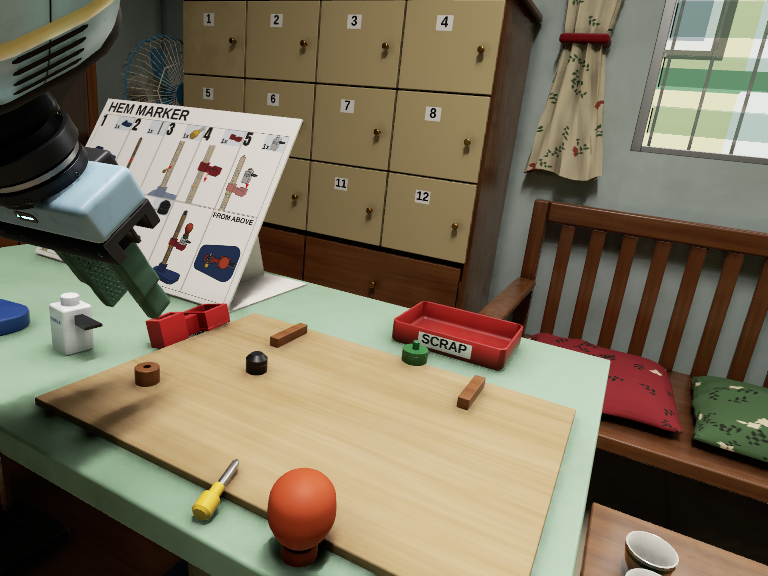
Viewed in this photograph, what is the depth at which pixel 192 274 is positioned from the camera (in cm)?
73.8

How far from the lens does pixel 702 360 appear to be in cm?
164.1

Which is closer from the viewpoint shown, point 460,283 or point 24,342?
point 24,342

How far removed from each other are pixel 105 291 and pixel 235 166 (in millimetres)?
396

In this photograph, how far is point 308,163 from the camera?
5.858 ft

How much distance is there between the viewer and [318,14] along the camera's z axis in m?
1.651

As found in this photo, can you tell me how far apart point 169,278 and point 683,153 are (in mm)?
1582

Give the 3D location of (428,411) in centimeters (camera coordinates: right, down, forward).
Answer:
(4.3, 11.9, 49.5)

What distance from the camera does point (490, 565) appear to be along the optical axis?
12.66 inches

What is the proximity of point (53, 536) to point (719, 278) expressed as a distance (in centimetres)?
176.6

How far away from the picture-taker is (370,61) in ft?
5.272

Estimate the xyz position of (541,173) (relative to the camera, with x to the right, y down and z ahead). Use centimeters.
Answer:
(55.4, -40.3, 181.2)

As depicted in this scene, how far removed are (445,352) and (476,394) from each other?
0.120 meters

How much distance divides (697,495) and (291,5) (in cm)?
208.2

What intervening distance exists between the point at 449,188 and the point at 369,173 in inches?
11.05

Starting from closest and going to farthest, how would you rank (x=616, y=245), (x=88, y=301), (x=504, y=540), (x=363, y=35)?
1. (x=504, y=540)
2. (x=88, y=301)
3. (x=363, y=35)
4. (x=616, y=245)

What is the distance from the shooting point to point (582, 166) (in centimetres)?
168.0

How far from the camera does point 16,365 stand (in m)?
0.511

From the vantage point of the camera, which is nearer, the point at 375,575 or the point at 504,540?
the point at 375,575

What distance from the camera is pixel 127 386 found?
1.574ft

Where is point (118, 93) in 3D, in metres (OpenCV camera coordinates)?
(-1.191, -0.873, 2.309)

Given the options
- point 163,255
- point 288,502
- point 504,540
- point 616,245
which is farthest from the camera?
point 616,245

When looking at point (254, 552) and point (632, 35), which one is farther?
point (632, 35)
